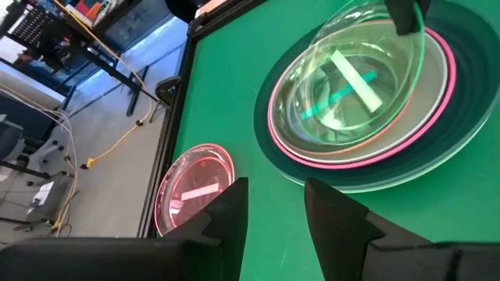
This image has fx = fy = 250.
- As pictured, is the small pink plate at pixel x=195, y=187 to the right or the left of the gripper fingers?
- left
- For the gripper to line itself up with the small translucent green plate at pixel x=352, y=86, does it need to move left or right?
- right
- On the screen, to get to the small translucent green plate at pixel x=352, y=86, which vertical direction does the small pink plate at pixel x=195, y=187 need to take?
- up
